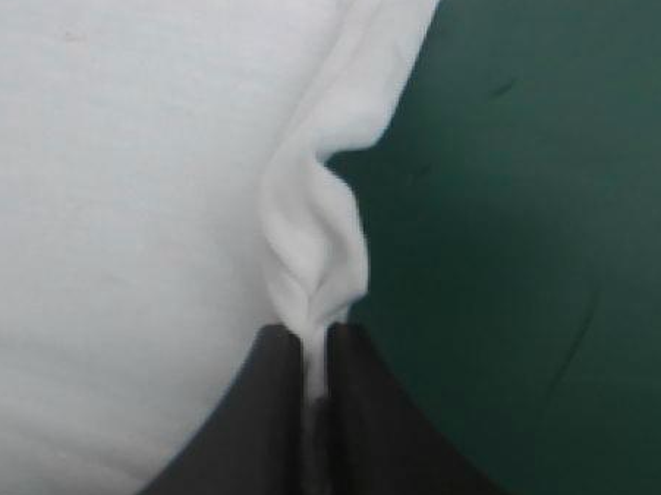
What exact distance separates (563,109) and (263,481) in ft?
0.481

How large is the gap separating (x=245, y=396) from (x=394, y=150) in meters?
0.114

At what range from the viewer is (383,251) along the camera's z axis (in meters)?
0.200

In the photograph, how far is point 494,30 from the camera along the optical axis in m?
0.190

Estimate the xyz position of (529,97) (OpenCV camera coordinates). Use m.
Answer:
(0.053, -0.040, 0.192)

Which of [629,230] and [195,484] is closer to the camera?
[195,484]

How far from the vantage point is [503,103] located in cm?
19.3

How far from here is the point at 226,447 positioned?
8.4 centimetres

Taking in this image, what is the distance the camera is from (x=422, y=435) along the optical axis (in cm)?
8.7

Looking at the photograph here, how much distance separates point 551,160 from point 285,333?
0.356 ft

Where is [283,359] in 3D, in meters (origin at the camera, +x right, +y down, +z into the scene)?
(-0.007, 0.016, 0.106)

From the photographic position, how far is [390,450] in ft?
0.273

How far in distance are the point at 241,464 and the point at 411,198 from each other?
12.7cm

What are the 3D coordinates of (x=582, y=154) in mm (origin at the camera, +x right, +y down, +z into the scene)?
(66, -25, 193)

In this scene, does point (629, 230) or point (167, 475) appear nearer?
point (167, 475)

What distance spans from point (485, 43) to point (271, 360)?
12.2 centimetres

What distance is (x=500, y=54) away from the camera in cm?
19.1

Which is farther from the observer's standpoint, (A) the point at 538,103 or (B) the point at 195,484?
(A) the point at 538,103

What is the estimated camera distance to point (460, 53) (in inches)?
7.53

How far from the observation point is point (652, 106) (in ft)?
0.623
